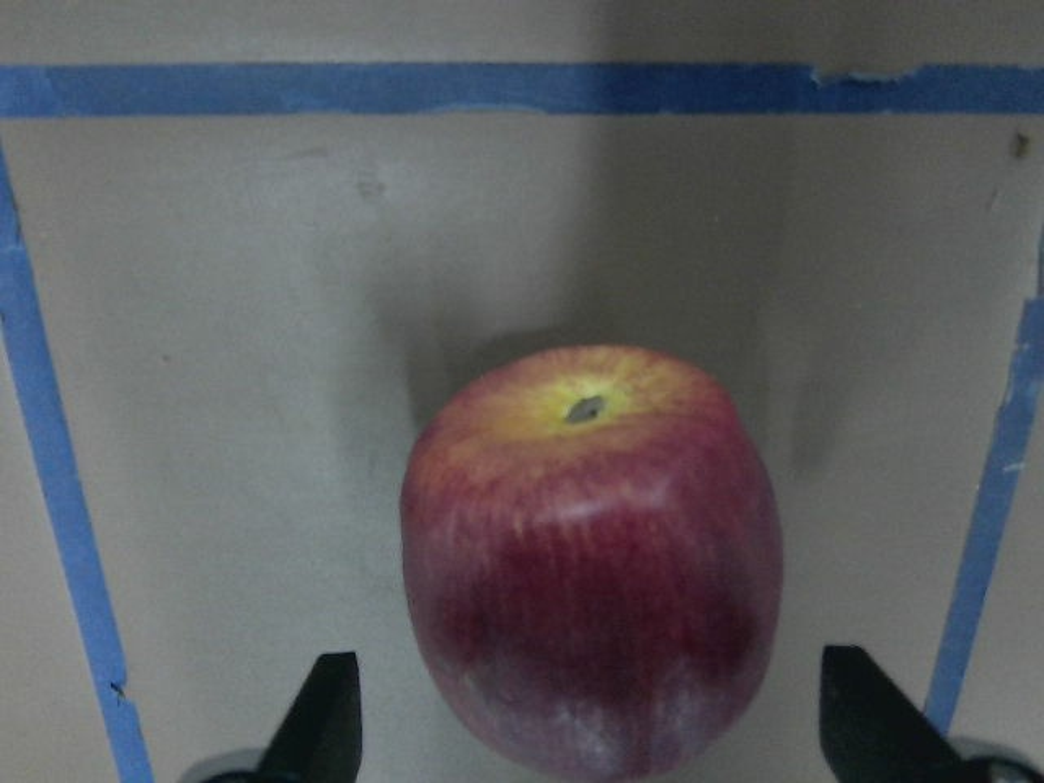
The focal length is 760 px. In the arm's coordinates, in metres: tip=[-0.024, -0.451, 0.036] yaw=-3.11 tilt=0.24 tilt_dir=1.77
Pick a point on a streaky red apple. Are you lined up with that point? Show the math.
Streaky red apple: pixel (592, 550)
Spot straight below the gripper: (566, 551)
Error right in the picture: about -0.003 m
Error up in the picture: about 0.045 m
Picture right, in the arm's axes = (cos(yaw), sin(yaw)) = (cos(-3.11), sin(-3.11)) = (-1.000, -0.032)
Picture up, in the arm's axes = (-sin(yaw), cos(yaw)) = (0.032, -1.000)
Move = error right * picture right + error up * picture up = -0.003 * (-1.000, -0.032) + 0.045 * (0.032, -1.000) = (0.004, -0.045) m
Goal = tip + move = (-0.024, -0.451) + (0.004, -0.045) = (-0.020, -0.496) m
Distance to move = sqrt(0.004^2 + (-0.045)^2) = 0.045 m
Lined up (within 0.02 m)? 0.045 >= 0.02, so no
